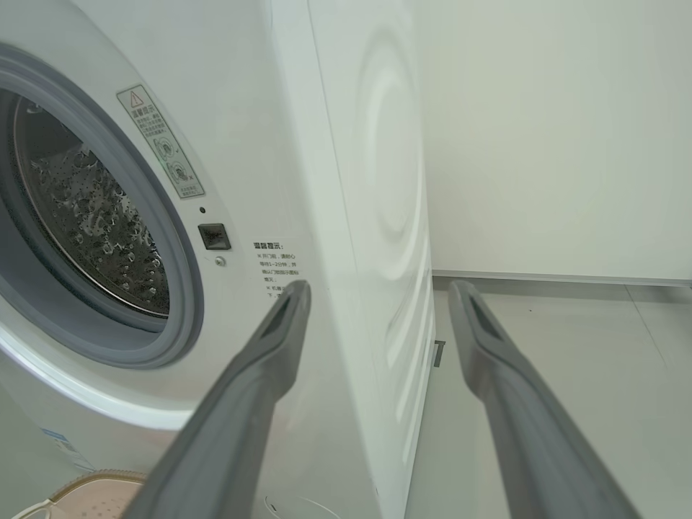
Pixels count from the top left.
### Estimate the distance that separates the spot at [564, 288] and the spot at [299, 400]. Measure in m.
Somewhere around 0.820 m.

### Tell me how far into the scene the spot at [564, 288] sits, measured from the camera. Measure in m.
Somewhere near 0.862 m.

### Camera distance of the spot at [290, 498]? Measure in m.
Somewhere near 0.402 m.

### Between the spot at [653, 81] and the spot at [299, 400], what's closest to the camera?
The closer one is the spot at [299, 400].

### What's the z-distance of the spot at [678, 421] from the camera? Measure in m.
Depth: 0.503 m.

